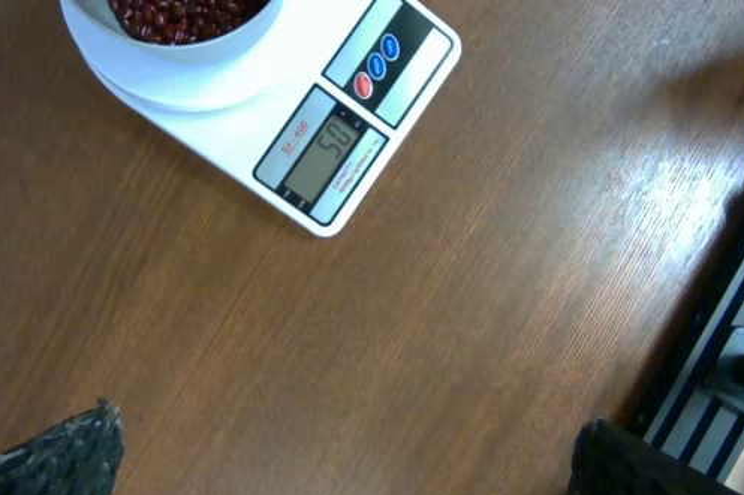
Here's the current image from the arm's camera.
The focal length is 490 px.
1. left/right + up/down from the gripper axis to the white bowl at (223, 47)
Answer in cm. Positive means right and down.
-6.3, -6.6
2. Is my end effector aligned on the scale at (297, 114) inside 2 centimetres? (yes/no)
No
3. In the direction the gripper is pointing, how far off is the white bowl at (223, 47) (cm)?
18.6
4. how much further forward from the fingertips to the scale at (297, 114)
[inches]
9.0
